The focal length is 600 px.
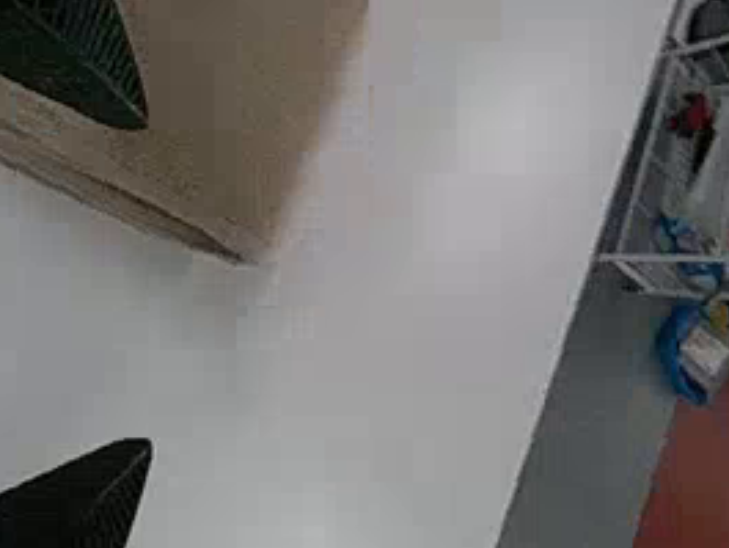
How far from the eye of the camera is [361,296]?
382mm

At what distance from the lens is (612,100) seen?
20.09 inches

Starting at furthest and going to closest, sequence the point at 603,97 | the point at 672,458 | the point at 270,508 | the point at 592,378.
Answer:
1. the point at 672,458
2. the point at 592,378
3. the point at 603,97
4. the point at 270,508

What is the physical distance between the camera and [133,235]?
1.014 feet

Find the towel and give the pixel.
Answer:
[235, 78]

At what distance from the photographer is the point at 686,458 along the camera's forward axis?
7.064 feet

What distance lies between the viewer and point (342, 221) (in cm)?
37.3

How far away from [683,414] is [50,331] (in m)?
2.314

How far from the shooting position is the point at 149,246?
0.313 m

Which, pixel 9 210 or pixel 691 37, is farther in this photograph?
pixel 691 37

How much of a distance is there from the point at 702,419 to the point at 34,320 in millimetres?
2455

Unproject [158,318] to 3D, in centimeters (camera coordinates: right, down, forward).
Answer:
(-10.8, 2.3, 31.6)

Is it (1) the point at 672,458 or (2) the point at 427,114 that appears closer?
(2) the point at 427,114

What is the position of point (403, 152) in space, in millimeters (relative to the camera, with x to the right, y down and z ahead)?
(26, -80, 395)

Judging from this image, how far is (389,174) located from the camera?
0.390 meters

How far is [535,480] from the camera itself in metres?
1.700

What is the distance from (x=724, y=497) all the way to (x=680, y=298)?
3.017ft

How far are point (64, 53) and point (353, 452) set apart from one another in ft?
0.948
